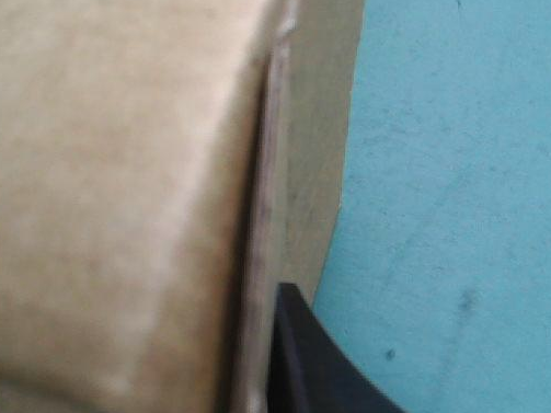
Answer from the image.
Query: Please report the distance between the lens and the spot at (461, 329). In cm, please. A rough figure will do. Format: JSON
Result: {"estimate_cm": 22}
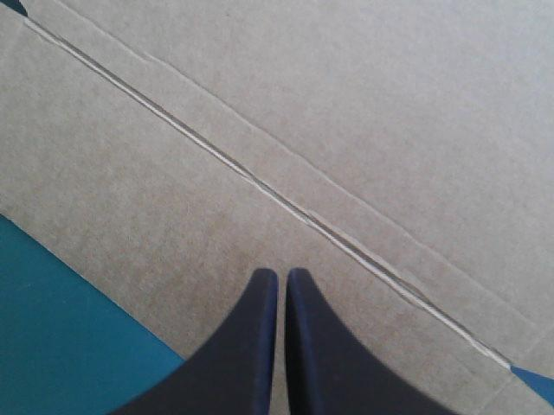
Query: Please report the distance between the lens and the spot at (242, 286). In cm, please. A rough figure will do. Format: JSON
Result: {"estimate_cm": 22}
